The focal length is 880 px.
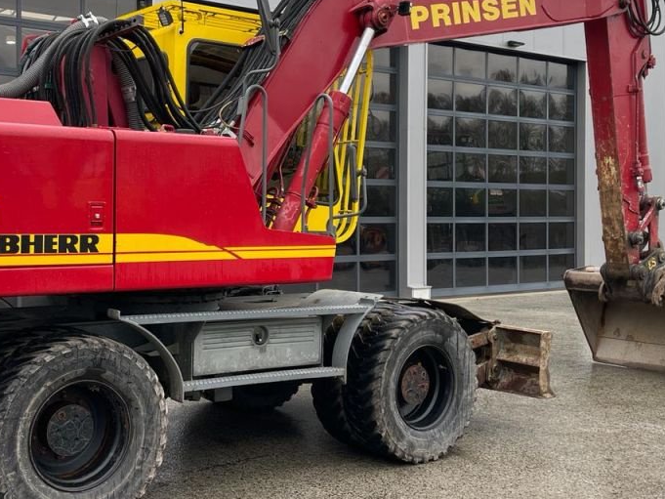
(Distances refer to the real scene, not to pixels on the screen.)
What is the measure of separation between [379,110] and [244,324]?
960 cm

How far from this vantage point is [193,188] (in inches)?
183

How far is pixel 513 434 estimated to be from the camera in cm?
659

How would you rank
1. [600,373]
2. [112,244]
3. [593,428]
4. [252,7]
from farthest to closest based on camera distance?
[252,7] → [600,373] → [593,428] → [112,244]

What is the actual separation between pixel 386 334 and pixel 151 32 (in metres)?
2.44

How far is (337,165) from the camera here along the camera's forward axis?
19.4 feet

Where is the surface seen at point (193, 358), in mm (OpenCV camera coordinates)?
(-785, 617, 4966)

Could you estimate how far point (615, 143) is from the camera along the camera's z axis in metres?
8.23

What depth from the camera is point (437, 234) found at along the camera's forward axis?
1520 centimetres

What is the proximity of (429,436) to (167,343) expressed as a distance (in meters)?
1.85

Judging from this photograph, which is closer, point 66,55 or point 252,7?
point 66,55

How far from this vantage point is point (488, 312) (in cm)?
1365

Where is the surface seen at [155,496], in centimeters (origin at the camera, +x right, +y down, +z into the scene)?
(-99, 138, 494)

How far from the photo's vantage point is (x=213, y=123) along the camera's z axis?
5434 mm

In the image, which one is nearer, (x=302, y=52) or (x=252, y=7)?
(x=302, y=52)

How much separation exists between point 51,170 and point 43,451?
1.42 metres

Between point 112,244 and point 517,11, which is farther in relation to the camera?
point 517,11

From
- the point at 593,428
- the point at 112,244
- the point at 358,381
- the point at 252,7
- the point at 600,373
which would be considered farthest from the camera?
the point at 252,7

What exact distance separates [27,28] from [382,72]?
19.6 feet

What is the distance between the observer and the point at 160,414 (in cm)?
458

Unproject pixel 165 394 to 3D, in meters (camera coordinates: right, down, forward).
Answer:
(-0.93, 0.80, 4.86)

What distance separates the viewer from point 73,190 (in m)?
4.23

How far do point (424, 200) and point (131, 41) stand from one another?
32.8 ft
